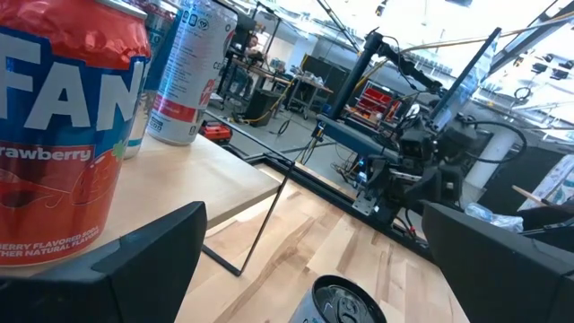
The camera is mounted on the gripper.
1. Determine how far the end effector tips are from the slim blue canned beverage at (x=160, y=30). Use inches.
8.2
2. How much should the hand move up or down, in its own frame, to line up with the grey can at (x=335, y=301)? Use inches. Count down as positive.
3.7
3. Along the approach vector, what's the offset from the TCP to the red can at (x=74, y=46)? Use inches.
0.6
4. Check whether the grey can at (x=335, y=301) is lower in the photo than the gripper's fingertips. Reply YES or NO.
YES.
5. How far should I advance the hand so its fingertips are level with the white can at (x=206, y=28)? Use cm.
21.3
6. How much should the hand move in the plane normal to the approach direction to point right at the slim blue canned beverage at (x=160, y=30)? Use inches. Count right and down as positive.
-4.5, -3.1
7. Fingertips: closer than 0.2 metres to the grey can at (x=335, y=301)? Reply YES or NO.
YES.
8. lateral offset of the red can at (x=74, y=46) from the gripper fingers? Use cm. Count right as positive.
-8.8
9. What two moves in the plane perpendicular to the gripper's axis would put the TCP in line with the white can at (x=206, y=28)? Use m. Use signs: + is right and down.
-0.091, -0.084
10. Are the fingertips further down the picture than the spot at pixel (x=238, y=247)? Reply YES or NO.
NO.
